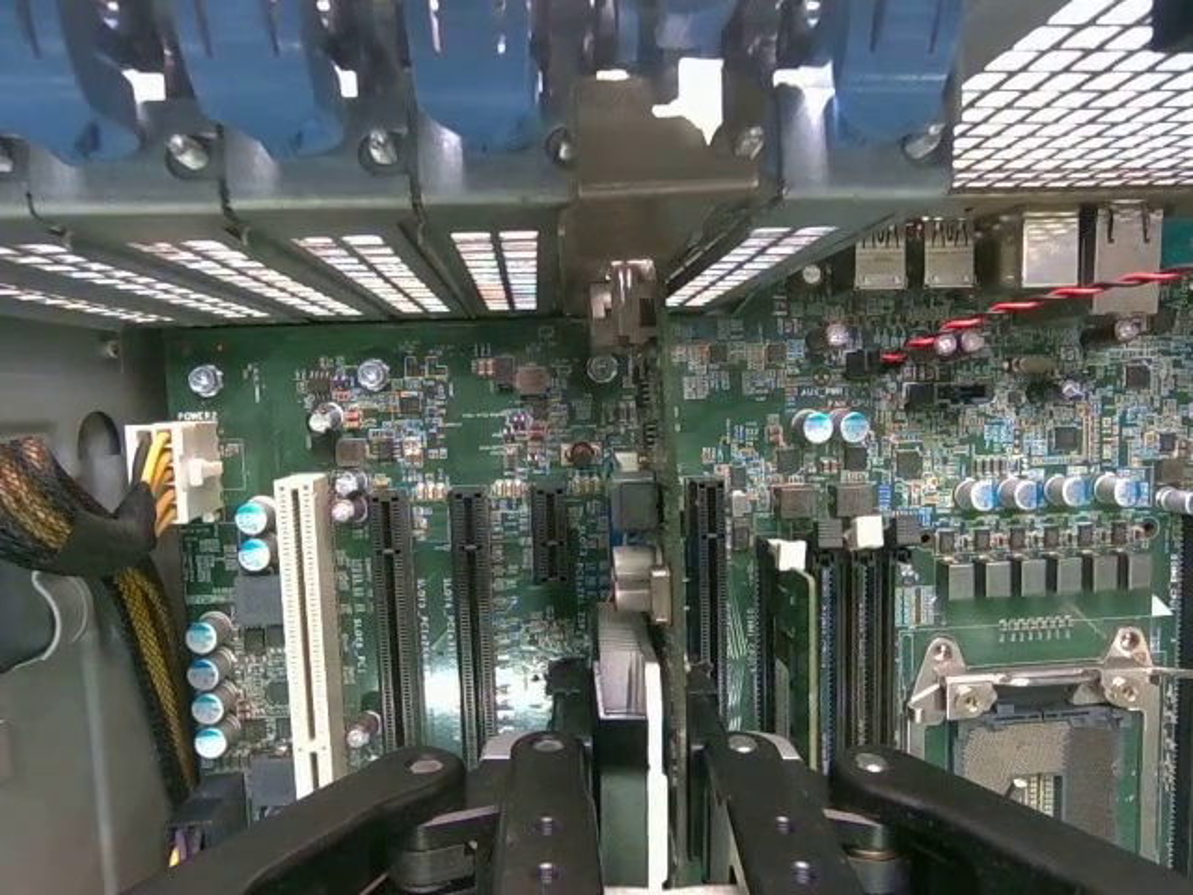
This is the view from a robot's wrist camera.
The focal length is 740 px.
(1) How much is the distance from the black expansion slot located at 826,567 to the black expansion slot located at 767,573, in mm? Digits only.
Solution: 15
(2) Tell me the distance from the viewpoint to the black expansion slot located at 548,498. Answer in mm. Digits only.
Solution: 184
